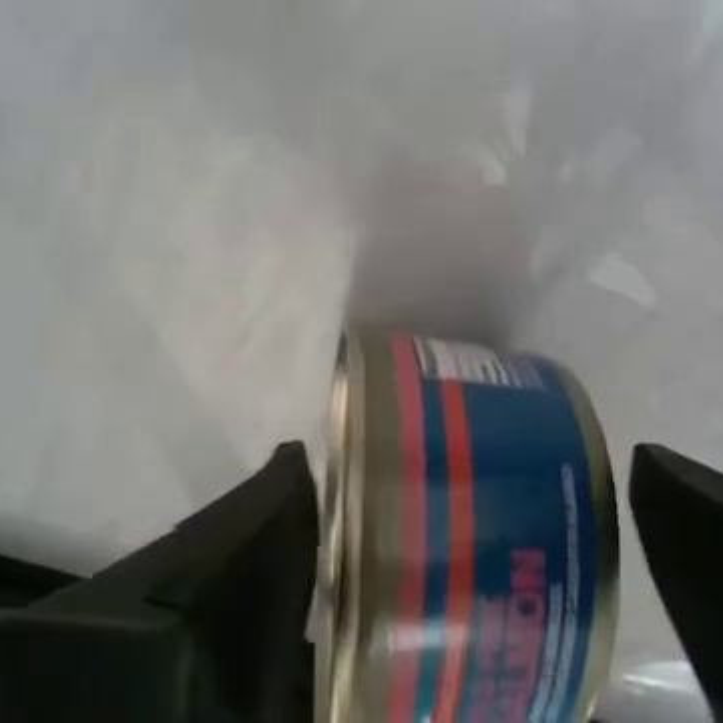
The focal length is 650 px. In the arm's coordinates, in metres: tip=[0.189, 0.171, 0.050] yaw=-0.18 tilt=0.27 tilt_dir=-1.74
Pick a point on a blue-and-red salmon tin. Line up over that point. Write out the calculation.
Blue-and-red salmon tin: at (468, 555)
Going straight down, the gripper lands at: (483, 474)
Offset right in the picture: about -0.004 m
Offset up in the picture: about 0.005 m, ignoring height (the point only appears below the landing spot because of the viewpoint)
Picture right, in the arm's axes = (cos(yaw), sin(yaw)) = (cos(-0.18), sin(-0.18)) = (0.984, -0.179)
Picture up, in the arm's axes = (-sin(yaw), cos(yaw)) = (0.179, 0.984)
Move = offset right * picture right + offset up * picture up = -0.004 * (0.984, -0.179) + 0.005 * (0.179, 0.984) = (-0.003, 0.006) m
New position = tip + move = (0.189, 0.171) + (-0.003, 0.006) = (0.186, 0.177) m
Distance to move = sqrt((-0.003)^2 + 0.006^2) = 0.007 m
Lined up already (within 0.02 m)? 0.007 < 0.02, so yes
